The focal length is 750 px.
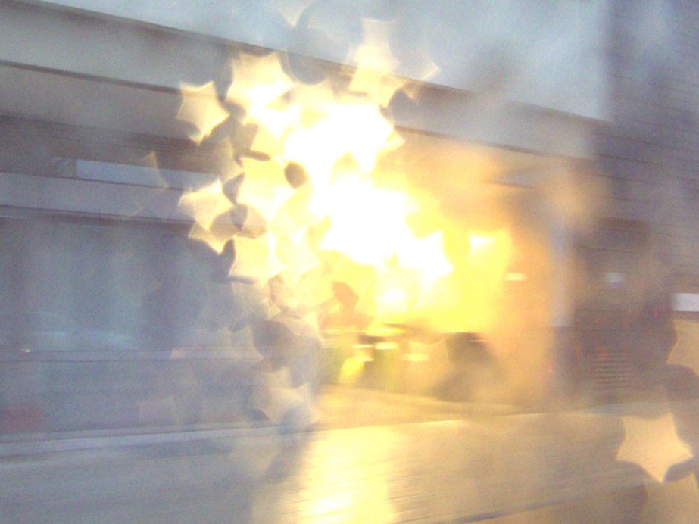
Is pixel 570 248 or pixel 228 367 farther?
pixel 570 248

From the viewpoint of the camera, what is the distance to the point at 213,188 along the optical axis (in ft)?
25.7

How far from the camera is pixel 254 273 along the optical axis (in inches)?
343

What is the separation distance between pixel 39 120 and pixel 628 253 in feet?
30.2

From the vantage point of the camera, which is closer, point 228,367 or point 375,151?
point 228,367

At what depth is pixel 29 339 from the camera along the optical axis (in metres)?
6.63

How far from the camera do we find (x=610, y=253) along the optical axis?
1223 cm

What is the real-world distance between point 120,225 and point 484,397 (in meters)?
6.39

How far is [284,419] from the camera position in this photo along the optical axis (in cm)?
846

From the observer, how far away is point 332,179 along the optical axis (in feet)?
35.8

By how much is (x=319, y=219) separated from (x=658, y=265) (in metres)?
6.54

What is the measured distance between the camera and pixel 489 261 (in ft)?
39.4

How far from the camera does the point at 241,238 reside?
8.55 metres

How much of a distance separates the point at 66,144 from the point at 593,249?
7.95m

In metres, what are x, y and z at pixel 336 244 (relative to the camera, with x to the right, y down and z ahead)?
(-0.29, -0.35, 15.27)

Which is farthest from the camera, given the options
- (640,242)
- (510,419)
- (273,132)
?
(640,242)

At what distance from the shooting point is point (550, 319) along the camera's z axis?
36.9ft

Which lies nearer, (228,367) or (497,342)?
(228,367)

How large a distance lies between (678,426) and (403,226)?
566 cm

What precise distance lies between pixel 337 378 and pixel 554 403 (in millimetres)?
4140

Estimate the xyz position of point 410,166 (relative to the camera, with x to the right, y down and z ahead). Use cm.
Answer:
(75, -119, 992)

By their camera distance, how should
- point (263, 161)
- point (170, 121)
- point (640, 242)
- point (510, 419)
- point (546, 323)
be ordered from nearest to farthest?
point (170, 121) → point (263, 161) → point (510, 419) → point (546, 323) → point (640, 242)

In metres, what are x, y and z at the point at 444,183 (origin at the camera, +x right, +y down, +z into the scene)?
(1.35, -1.09, 11.30)
